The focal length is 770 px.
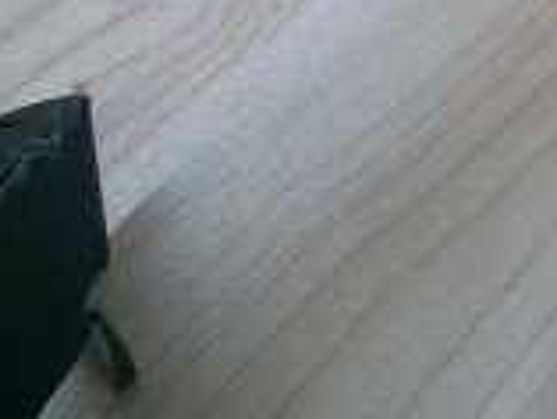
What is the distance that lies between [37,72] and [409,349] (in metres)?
0.07

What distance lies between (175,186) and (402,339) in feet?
0.12

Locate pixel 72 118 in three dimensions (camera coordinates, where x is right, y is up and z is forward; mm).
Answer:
(-22, 10, 85)

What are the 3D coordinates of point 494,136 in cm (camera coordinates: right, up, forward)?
(3.0, 1.0, 10.5)

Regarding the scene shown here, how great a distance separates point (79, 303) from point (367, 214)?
38mm

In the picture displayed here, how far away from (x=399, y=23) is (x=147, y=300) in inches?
2.12

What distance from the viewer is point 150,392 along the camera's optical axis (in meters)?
0.10

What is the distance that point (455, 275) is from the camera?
98mm

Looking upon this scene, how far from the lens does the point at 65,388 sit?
0.10 metres

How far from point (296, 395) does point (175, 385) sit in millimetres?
15

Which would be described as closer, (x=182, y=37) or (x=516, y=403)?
(x=516, y=403)

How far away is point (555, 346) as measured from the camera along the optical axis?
0.09 meters

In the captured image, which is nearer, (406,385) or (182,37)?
(406,385)

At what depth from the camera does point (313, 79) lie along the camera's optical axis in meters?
0.11

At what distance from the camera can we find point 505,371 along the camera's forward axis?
9.4 centimetres

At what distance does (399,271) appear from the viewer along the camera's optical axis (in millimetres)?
99

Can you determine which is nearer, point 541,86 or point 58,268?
point 58,268

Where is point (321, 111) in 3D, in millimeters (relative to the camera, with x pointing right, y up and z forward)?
(6, 14, 109)

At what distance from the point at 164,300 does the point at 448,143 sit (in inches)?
1.71

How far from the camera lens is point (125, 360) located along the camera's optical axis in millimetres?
98

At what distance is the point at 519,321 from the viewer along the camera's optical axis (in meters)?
0.10
